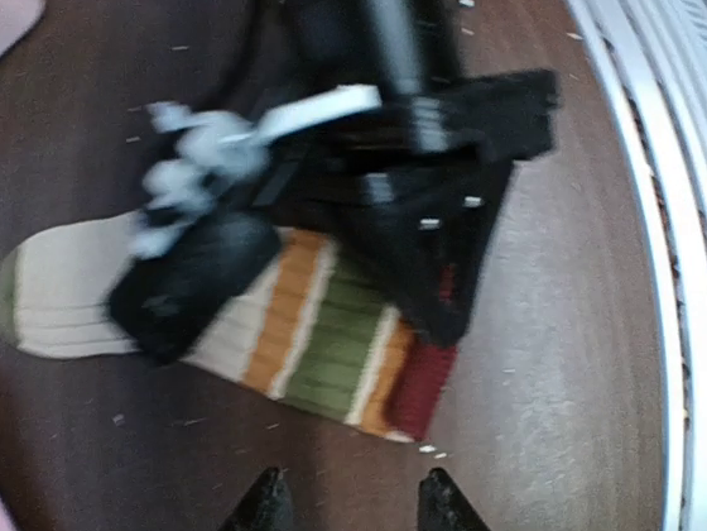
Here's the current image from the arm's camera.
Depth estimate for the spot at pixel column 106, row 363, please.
0.202 metres

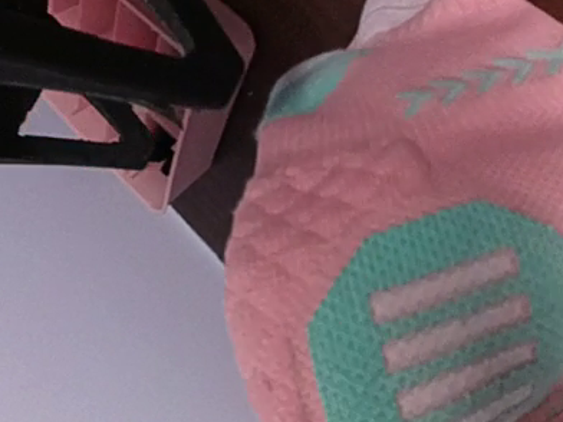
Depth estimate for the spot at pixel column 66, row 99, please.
0.560 metres

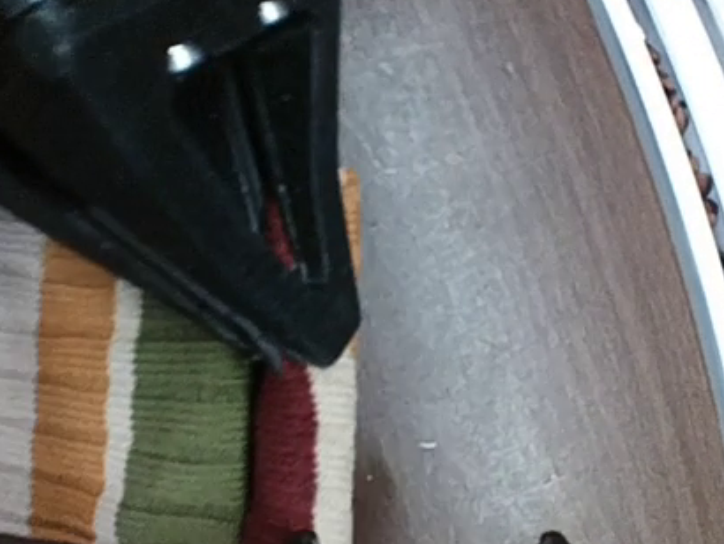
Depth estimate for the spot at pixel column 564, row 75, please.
0.152 metres

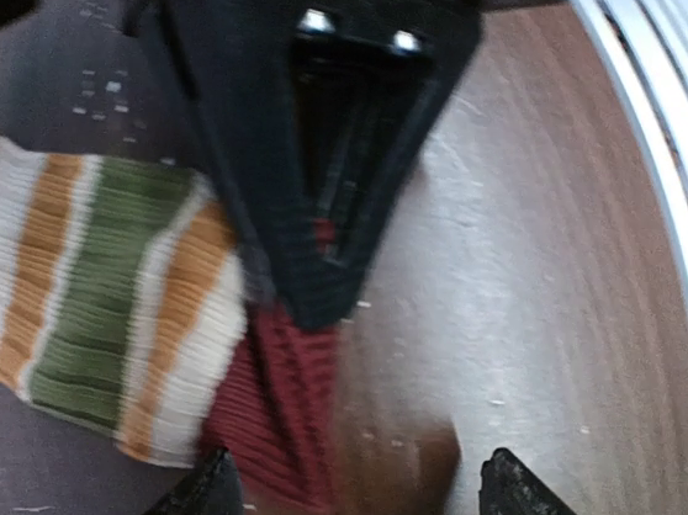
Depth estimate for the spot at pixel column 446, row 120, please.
0.124 metres

